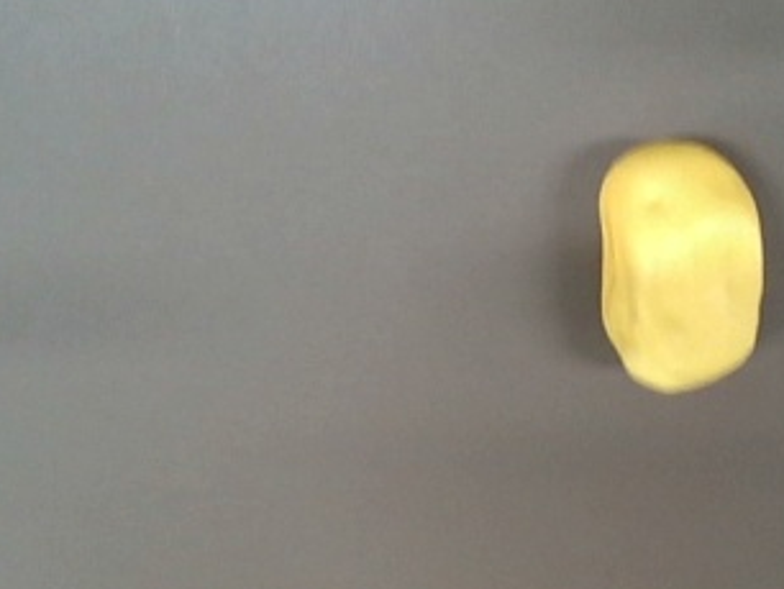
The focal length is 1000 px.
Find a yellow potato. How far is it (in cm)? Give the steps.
Pixel: (680, 295)
Edges: (678, 141), (685, 389)
Size in the image = √((685 - 678)² + (389 - 141)²) = 248 px
Actual size ≈ 8.5 cm
Depth = focal length · actual size / size in the image = 1000 · 8.5 / 248 = 34.3 cm
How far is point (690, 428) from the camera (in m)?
0.410
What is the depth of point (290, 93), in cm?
36.8
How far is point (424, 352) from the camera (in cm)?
40.2
